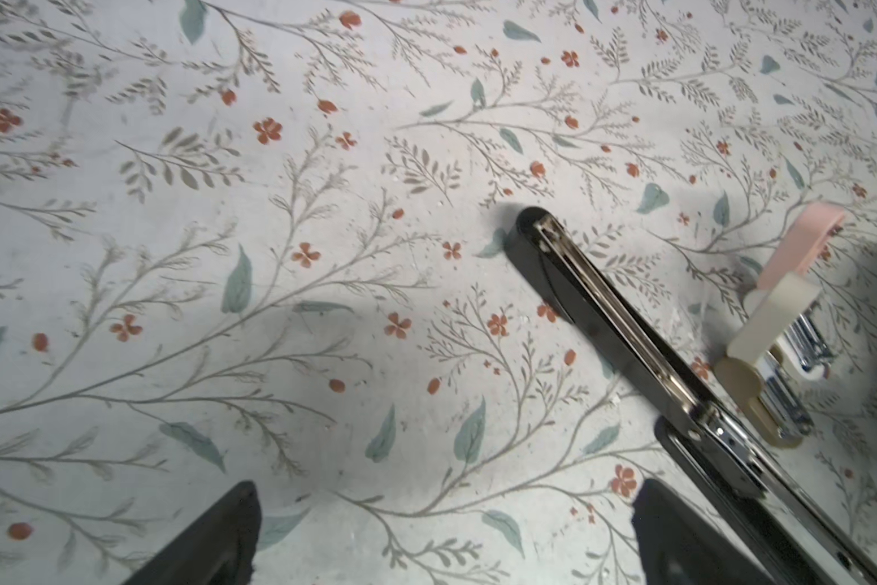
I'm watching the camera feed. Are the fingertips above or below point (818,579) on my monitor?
The fingertips appear above point (818,579) in the image.
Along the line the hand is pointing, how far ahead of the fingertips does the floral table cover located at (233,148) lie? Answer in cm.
17.1 cm from the fingertips.
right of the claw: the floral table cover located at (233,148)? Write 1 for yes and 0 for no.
0
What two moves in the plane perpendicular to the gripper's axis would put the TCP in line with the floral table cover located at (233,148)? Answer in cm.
Move the gripper 12.1 cm left and 5.4 cm up.
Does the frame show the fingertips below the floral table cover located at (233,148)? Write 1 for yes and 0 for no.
1.
